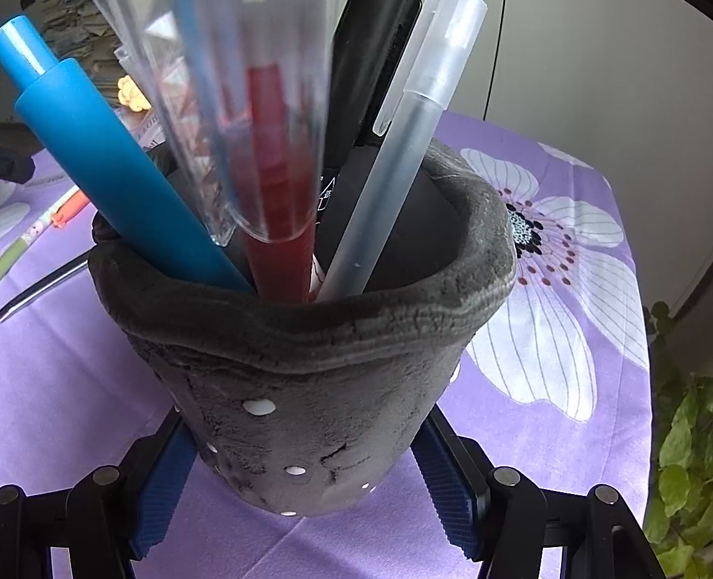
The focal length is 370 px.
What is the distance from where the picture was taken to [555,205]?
0.27 m

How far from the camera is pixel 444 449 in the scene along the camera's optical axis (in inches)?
3.41

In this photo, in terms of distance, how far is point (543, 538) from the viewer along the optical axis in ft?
0.18

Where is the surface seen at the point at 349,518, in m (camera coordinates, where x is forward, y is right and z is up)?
(0.107, 0.000, -0.075)

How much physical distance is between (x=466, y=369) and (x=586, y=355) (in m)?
0.07

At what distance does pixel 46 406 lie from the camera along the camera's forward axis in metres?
0.11

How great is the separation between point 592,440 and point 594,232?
7.10 inches

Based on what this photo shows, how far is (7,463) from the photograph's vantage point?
0.09m

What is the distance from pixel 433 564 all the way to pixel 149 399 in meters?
0.12

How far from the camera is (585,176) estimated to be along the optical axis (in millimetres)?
329

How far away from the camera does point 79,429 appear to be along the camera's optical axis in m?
0.11

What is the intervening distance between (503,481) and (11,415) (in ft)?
0.63

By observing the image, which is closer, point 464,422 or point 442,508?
point 442,508

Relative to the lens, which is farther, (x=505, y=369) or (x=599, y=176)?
(x=599, y=176)

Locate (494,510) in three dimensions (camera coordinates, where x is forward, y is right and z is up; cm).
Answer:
(6.9, 3.3, -4.8)

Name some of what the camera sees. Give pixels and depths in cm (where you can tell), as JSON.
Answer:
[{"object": "clear cap", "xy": [273, 182]}, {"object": "blue pen", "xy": [116, 164], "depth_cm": 4.8}, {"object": "black marker", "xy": [363, 61]}, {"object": "grey spotted pen cup", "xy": [309, 375]}, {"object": "frosted pen", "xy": [399, 152]}]

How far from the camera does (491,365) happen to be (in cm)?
15.9

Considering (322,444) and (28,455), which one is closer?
(322,444)
